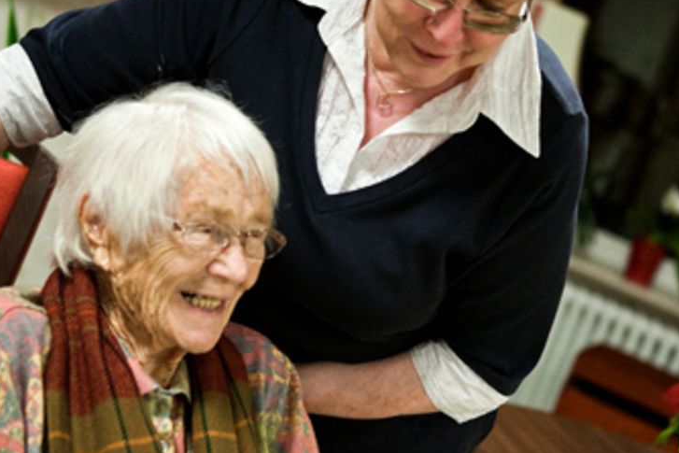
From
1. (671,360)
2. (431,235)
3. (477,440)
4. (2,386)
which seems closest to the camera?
(2,386)

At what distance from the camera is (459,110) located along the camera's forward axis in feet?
4.80

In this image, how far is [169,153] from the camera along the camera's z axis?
130 centimetres

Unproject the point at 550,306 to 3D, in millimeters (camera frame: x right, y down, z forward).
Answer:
(314, 120, 1567)

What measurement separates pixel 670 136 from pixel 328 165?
378cm

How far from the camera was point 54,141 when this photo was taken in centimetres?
323

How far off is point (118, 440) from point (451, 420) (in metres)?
0.62

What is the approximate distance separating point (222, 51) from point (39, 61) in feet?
0.82

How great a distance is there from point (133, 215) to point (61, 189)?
150mm

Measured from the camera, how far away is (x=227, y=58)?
1495 mm

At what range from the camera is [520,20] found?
1351 mm

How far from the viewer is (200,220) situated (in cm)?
130

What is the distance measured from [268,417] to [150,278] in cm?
31

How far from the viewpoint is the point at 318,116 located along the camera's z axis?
1495mm

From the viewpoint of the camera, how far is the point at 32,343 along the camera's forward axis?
1.23 m

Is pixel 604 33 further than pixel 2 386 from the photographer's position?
Yes

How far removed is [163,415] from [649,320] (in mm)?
3634

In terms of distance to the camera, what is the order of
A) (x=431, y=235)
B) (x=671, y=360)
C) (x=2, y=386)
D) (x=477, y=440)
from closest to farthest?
(x=2, y=386) < (x=431, y=235) < (x=477, y=440) < (x=671, y=360)

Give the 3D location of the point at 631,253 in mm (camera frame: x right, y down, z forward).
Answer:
(1345, 125, 4821)

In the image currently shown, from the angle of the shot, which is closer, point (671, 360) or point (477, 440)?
point (477, 440)

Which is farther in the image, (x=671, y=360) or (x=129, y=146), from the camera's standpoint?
(x=671, y=360)

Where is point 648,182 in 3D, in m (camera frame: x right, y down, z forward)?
(1.46, -0.21, 4.93)

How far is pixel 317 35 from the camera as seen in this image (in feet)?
4.89
